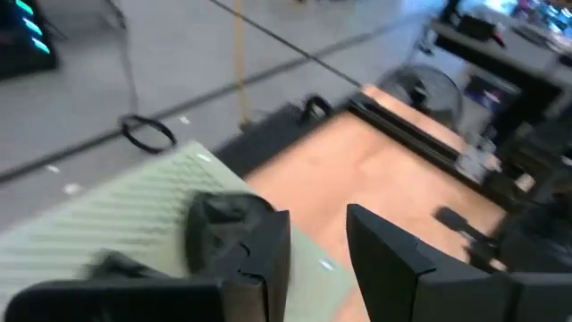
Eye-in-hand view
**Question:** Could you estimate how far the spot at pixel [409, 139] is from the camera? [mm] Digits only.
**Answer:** 665

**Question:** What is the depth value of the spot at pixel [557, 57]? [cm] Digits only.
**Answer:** 90.0

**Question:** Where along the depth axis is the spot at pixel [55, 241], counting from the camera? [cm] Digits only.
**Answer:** 22.7

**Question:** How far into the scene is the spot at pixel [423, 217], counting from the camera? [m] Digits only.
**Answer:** 0.528

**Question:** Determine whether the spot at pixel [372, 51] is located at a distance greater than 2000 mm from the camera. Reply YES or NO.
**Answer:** YES

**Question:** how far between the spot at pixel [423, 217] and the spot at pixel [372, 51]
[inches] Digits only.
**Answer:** 121.8

